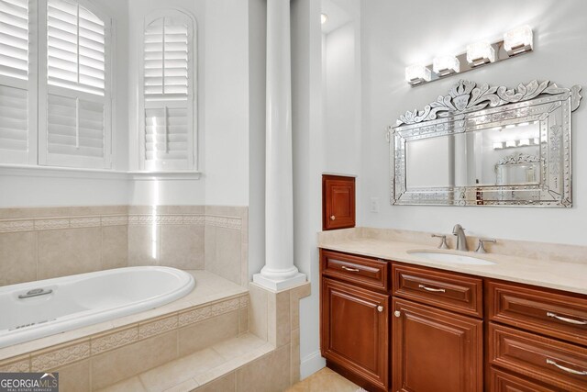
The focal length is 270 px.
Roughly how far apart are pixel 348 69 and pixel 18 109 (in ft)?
8.81

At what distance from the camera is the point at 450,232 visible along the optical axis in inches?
79.0

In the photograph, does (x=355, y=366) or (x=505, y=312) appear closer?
(x=505, y=312)

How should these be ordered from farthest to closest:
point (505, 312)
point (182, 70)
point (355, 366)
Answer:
point (182, 70) > point (355, 366) > point (505, 312)

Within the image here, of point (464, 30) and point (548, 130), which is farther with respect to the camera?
point (464, 30)

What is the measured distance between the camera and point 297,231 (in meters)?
2.15

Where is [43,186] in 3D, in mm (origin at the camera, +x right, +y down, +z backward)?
(-1976, -73, -2152)

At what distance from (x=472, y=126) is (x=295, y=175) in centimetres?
131

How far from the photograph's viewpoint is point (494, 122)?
5.94 ft

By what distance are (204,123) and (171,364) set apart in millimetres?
1990

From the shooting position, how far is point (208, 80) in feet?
8.50

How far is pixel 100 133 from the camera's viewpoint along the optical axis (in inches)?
96.6

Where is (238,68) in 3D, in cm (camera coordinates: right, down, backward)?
(-44, -103, -219)

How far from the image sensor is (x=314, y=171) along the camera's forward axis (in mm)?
2100

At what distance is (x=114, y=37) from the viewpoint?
251 cm

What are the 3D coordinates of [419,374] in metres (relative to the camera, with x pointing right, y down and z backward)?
(0.71, 1.00, -1.54)

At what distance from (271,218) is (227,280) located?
0.74 meters

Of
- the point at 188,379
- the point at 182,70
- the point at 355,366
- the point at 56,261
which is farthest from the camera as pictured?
the point at 182,70

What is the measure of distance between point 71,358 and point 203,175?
166 centimetres

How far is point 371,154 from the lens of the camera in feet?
8.23

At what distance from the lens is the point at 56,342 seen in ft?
4.29

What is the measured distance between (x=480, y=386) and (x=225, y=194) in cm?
207

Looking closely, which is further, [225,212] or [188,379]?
[225,212]
